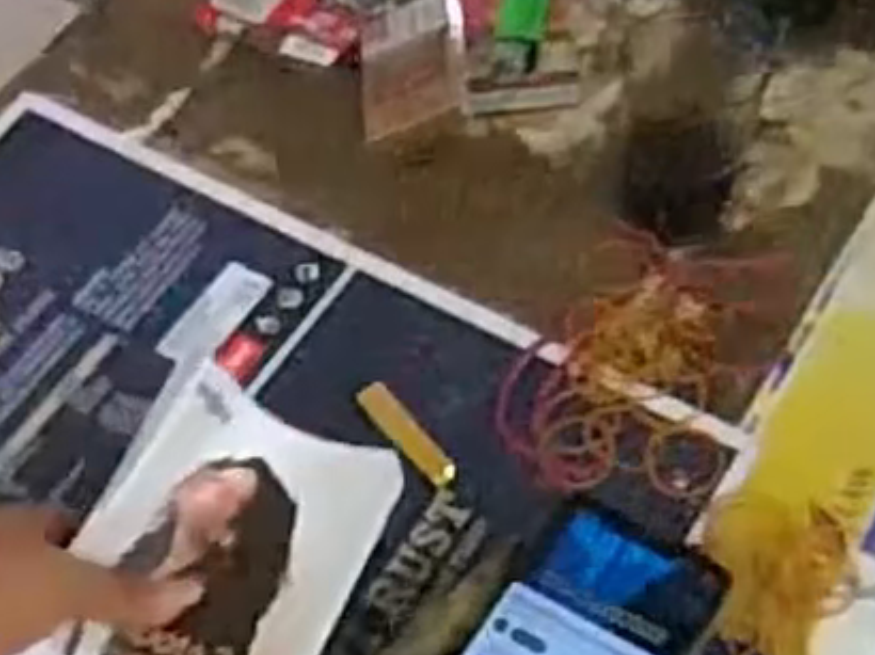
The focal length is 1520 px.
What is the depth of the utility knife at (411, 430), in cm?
66.5
